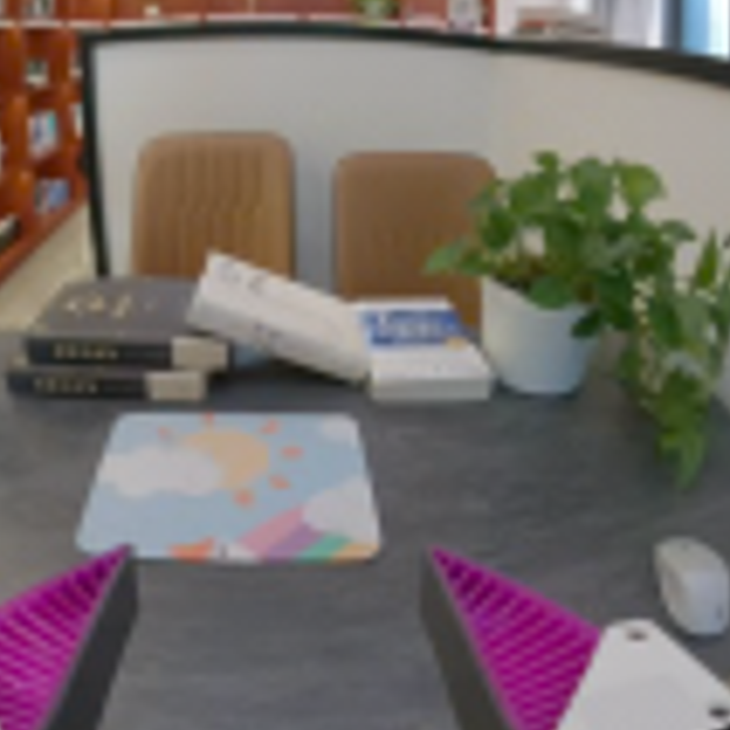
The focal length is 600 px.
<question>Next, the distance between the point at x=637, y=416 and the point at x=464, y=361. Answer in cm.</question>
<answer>Around 22.9 centimeters, point to point.</answer>
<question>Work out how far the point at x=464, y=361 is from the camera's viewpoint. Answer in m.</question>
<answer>That's 0.708 meters.</answer>
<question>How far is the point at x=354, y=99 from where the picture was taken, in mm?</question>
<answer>Roughly 1513 millimeters from the viewpoint.</answer>
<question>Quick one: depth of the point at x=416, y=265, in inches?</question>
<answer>Approximately 52.1 inches.</answer>
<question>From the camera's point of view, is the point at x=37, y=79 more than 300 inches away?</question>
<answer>No</answer>
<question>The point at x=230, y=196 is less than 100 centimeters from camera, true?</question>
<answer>No</answer>
